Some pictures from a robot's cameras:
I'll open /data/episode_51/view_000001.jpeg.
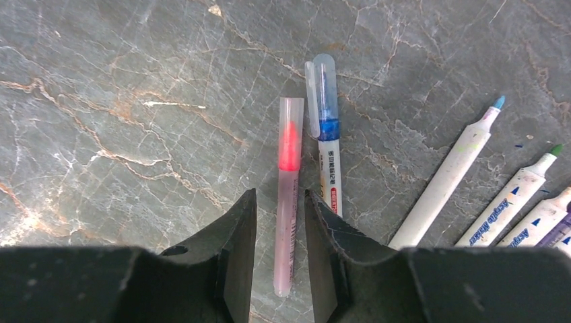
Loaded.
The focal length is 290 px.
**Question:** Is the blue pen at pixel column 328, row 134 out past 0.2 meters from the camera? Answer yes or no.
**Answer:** No.

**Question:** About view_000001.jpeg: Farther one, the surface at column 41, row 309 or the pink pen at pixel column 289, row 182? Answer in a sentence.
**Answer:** The pink pen at pixel column 289, row 182 is the farther one.

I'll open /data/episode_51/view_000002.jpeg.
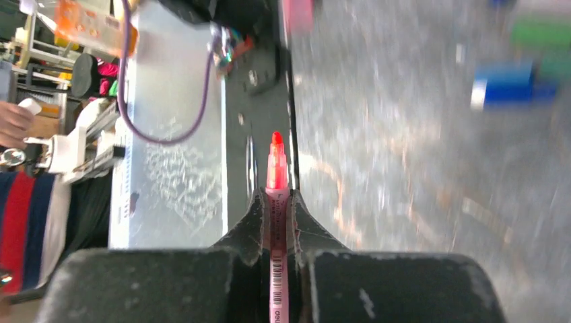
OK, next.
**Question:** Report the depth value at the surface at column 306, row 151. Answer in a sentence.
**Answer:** The depth is 0.304 meters.

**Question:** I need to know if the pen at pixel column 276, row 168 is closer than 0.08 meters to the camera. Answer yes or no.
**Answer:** No.

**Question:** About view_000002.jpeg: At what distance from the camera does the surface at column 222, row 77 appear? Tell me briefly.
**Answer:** Depth: 0.415 meters.

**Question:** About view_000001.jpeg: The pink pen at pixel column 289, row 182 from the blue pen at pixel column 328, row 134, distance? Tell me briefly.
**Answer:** Straight line: 0.033 meters.

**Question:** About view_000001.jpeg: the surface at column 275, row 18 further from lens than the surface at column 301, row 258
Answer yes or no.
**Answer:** No.

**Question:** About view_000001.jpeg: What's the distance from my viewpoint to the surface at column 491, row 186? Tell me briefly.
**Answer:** Somewhere near 0.170 meters.

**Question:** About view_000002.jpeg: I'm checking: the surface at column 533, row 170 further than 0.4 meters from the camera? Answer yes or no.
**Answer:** No.

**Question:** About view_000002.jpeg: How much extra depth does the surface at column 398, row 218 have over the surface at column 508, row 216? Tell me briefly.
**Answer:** Just about 0.047 meters.

